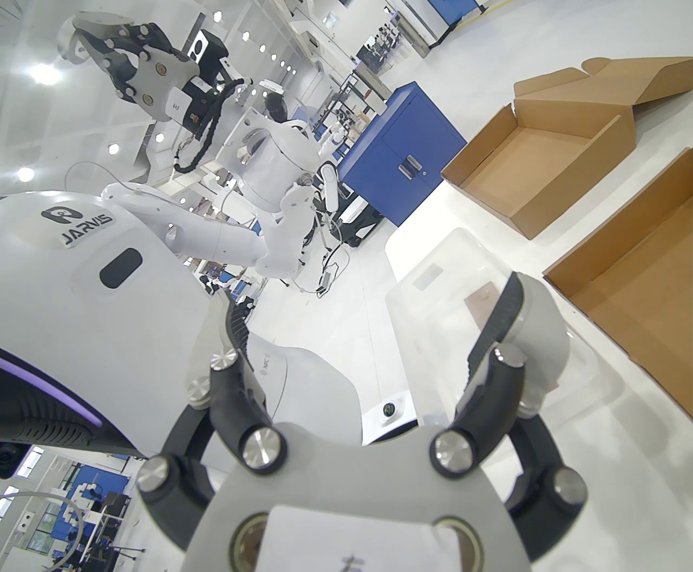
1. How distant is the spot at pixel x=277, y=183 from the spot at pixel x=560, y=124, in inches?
21.8
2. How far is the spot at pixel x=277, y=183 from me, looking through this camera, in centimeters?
33.5
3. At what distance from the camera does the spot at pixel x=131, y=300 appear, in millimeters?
277
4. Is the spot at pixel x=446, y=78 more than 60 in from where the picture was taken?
yes
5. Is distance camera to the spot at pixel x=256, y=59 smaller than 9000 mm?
yes
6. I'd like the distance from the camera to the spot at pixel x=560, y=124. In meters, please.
0.488
